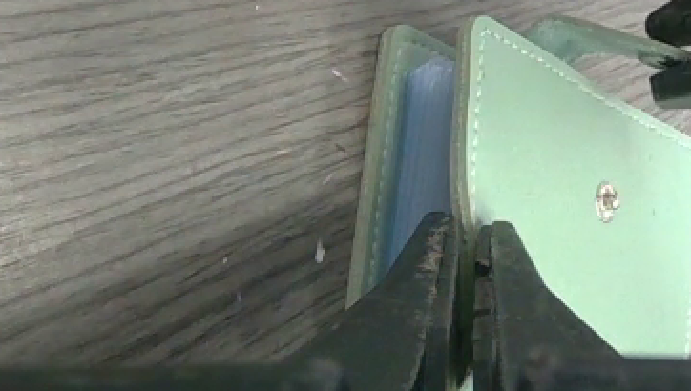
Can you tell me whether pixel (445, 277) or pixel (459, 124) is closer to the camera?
pixel (445, 277)

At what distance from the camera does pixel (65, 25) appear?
0.120 meters

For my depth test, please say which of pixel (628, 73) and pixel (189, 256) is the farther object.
pixel (628, 73)

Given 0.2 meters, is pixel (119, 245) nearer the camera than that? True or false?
true

